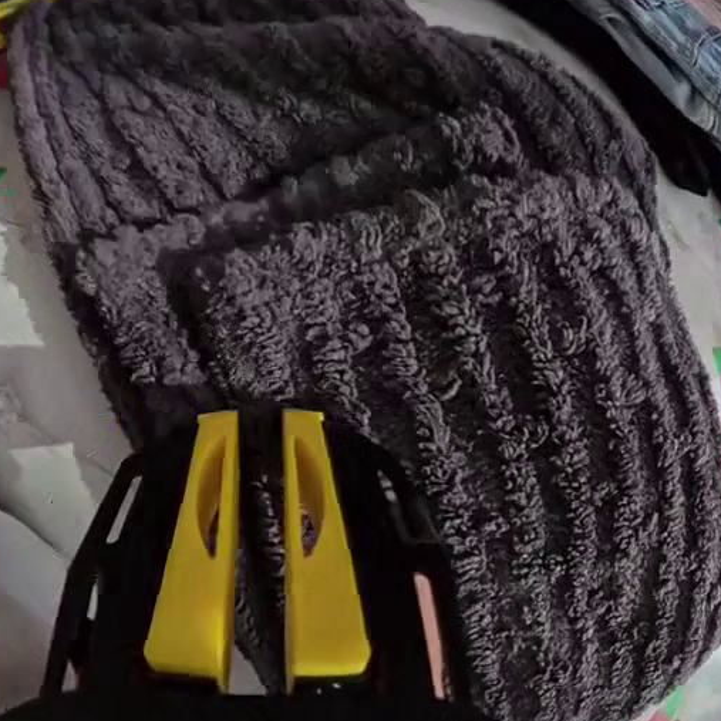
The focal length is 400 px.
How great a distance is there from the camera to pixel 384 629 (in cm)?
6.1

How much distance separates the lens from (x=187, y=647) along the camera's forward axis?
0.049 m

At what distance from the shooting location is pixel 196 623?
0.053 metres

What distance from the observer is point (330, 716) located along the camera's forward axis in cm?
4.0

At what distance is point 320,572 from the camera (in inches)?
2.70

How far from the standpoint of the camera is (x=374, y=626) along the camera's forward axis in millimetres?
61

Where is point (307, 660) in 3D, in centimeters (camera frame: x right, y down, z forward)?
(-0.6, 4.8, 5.3)

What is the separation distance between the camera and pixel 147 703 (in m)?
0.035

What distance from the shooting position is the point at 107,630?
0.047 metres

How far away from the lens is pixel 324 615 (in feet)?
0.199
